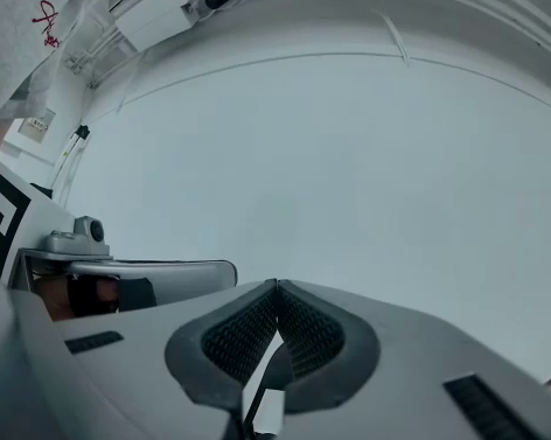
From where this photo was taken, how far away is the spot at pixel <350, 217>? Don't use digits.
fifty-nine centimetres
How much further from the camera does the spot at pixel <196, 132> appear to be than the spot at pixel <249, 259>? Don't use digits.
seventeen centimetres
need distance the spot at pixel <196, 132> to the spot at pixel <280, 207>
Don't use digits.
sixty-three centimetres
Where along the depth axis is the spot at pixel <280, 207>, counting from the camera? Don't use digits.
sixty-six centimetres
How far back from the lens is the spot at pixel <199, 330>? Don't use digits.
six centimetres
